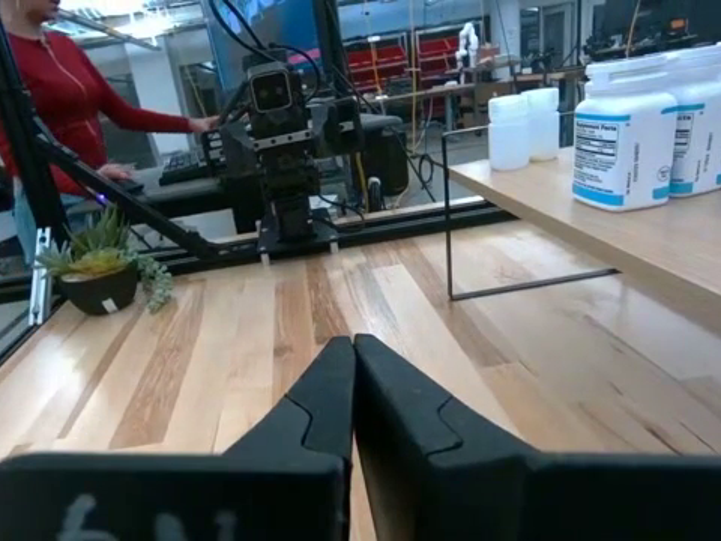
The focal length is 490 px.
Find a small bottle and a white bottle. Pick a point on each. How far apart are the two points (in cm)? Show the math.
Small bottle: pixel (508, 128), depth ≈ 42.4 cm
White bottle: pixel (625, 119), depth ≈ 27.4 cm
Offset across the image ≈ 4.0 cm
Depth offset = 42.4 − 27.4 = 15.0 cm
Distance = √(offset across the image² + depth offset²) = √(4.0² + 15.0²) = 15.5 cm
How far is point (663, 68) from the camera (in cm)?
27.5
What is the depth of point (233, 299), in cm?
64.2
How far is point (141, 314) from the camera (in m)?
0.64
